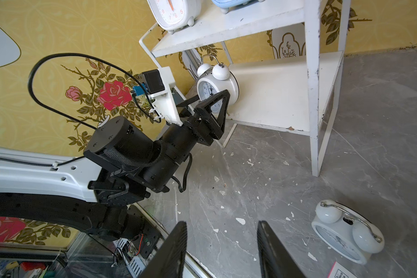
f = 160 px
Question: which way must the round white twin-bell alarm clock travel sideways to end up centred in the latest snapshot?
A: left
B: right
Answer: A

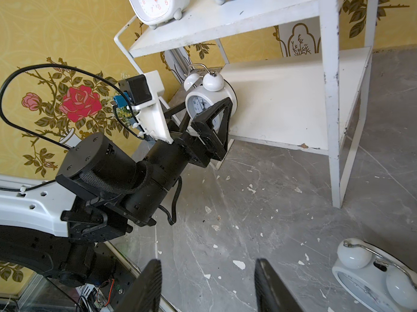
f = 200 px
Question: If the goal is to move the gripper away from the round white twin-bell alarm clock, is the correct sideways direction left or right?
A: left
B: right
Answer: A

